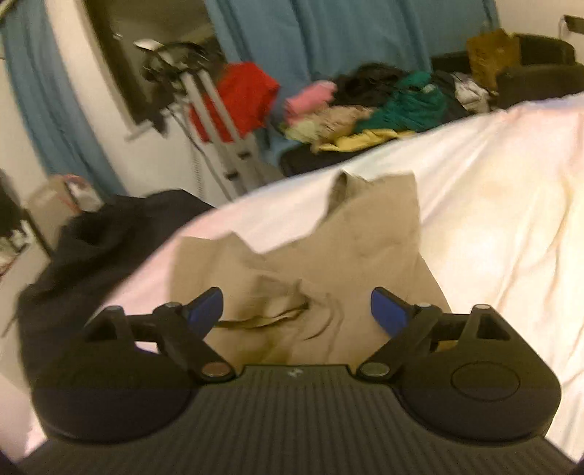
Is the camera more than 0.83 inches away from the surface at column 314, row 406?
Yes
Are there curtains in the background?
Yes, curtains hang in the background.
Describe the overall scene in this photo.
A crumpled beige cloth lies on a pale surface, with a black gripper in the foreground. Behind it, out of focus, are a pile of colorful fabrics, a bright red item and blue curtains.
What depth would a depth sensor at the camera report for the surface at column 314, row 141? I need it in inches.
39.5 inches
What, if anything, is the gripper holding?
Nothing clearly held; its jaws look open
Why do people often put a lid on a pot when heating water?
A lid keeps heat in, so the water boils faster.
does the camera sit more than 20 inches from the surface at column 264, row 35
Yes
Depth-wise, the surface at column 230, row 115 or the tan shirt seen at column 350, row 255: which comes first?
The tan shirt seen at column 350, row 255
